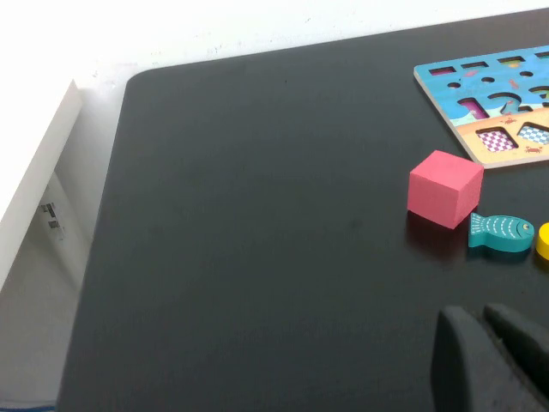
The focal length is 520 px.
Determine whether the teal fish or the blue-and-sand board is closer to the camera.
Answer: the teal fish
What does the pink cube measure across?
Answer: around 4.7 cm
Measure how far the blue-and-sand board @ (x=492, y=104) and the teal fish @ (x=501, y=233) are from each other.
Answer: around 17.4 cm
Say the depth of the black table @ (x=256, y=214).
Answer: around 35.4 cm
